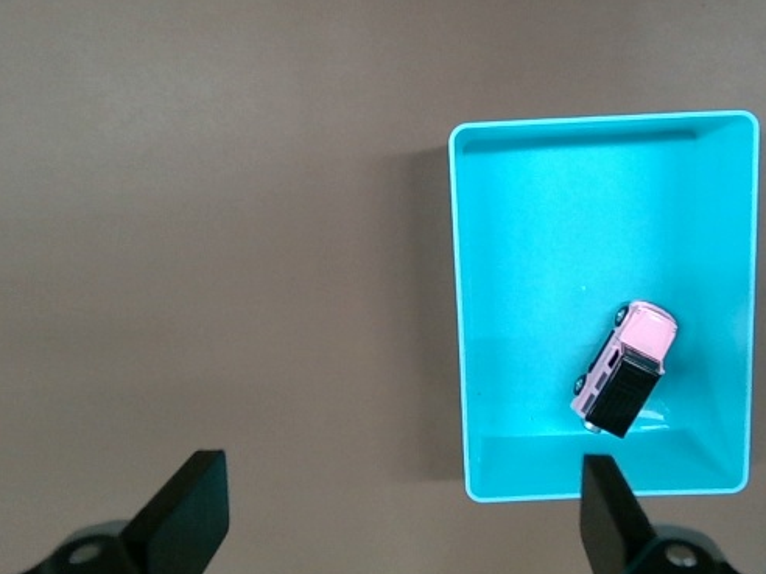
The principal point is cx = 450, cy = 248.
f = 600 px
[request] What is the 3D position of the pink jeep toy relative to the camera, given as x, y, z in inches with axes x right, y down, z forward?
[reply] (5.7, 4.9, 21.0)
